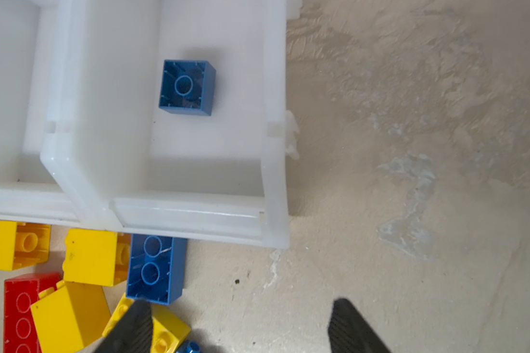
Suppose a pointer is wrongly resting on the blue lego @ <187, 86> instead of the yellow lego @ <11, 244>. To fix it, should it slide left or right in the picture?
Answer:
left
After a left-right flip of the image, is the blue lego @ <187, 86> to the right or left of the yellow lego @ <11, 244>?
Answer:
left
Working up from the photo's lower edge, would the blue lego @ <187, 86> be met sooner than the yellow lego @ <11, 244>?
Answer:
no
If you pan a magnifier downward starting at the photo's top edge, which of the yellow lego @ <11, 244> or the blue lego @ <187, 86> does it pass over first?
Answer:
the blue lego
